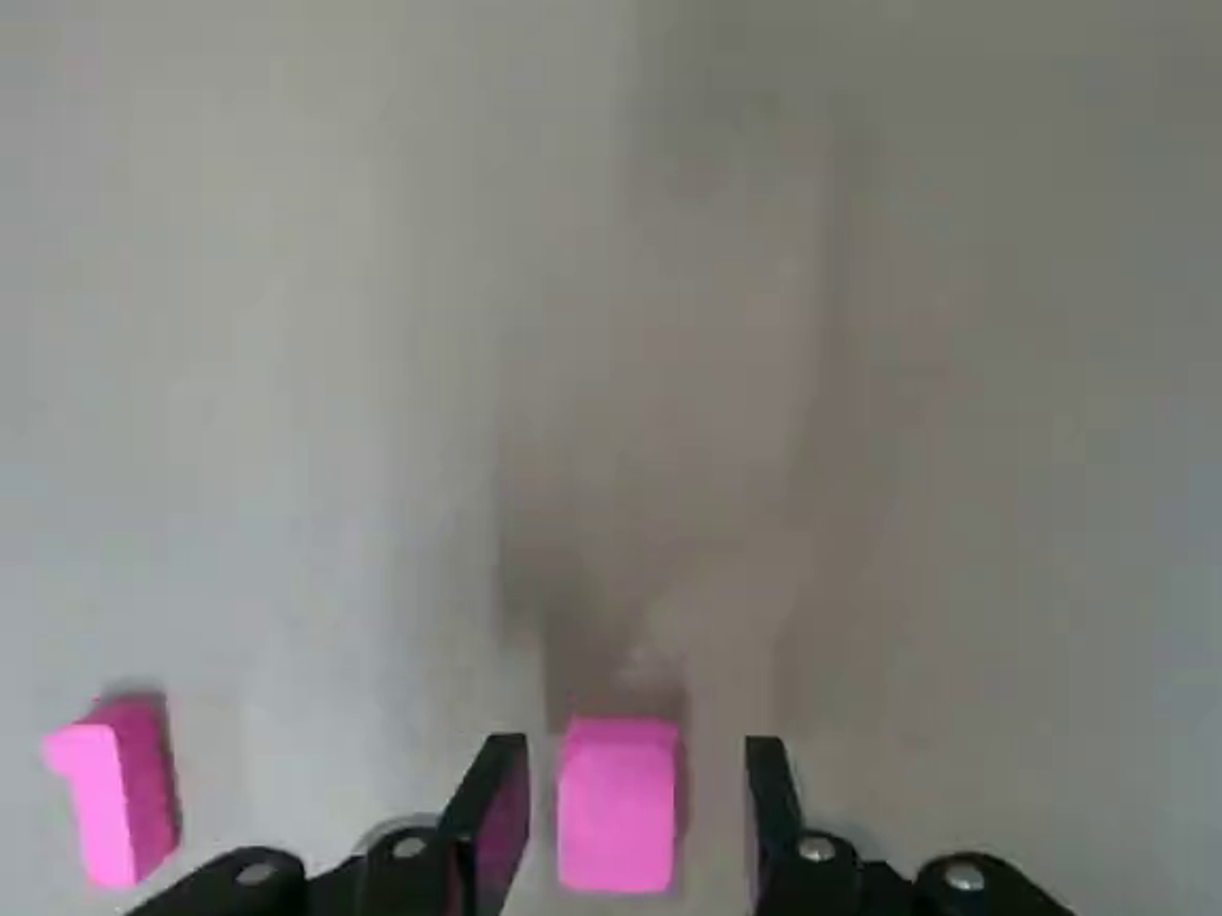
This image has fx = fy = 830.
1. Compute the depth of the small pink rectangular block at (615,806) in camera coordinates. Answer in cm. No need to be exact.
17 cm
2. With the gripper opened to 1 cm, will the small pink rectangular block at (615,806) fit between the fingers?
no
